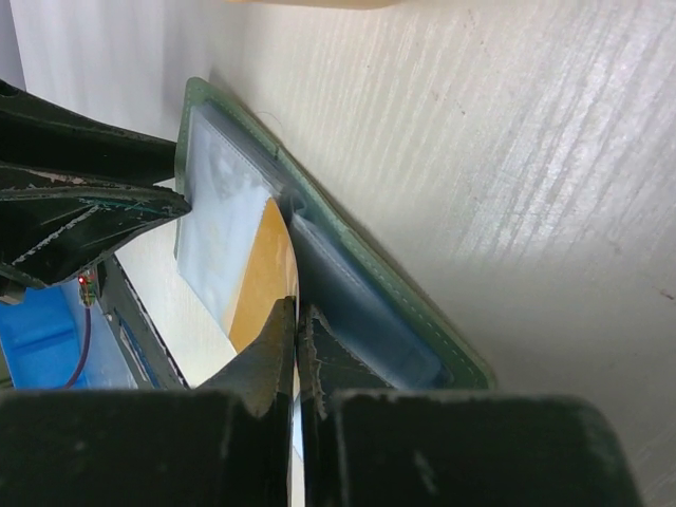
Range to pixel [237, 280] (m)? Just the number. 0.181
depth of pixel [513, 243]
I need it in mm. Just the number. 100
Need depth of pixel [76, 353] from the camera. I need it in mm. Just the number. 793
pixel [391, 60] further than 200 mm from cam no
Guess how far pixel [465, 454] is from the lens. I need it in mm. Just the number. 32
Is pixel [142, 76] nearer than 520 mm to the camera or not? yes
